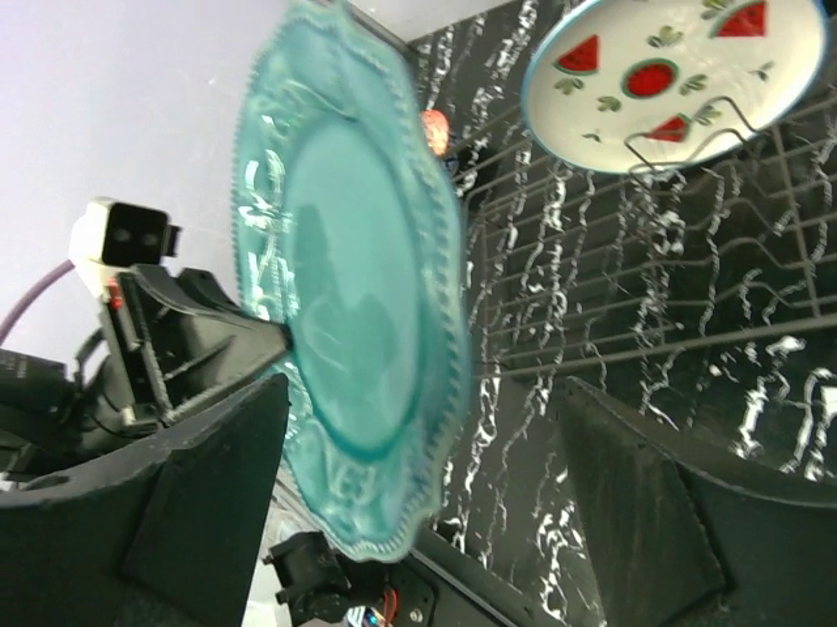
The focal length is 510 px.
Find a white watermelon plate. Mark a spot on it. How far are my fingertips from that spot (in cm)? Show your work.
Where the fingertips would meet: pixel (417, 386), depth ≈ 14.9 cm
White watermelon plate: pixel (667, 79), depth ≈ 38.9 cm
Forward = object depth - fingertip depth = 38.9 - 14.9 = 24.0 cm
Right of the fingertips ≈ 18.9 cm
Down from the fingertips ≈ -20.4 cm
Straight-line distance = √(forward² + right² + down²) = √(24.0² + 18.9² + (-20.4)²) = 36.7 cm
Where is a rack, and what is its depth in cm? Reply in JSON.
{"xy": [654, 281], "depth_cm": 47.3}
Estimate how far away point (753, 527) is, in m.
0.060
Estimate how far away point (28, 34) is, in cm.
58.1
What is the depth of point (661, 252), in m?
0.474
